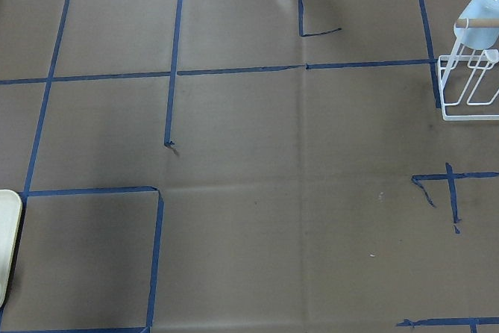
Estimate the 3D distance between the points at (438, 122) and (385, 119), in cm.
9.1
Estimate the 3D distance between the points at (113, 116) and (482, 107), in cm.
67.2
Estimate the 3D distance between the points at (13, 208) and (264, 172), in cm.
43.4
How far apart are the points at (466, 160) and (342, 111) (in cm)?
23.1
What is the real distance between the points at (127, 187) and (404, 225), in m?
0.47
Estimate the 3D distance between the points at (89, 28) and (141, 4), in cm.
11.5
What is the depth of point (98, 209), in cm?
88.7
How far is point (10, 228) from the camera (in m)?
0.88
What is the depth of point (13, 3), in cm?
109.5
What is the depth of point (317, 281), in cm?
81.1
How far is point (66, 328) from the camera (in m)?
0.80
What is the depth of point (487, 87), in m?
0.94
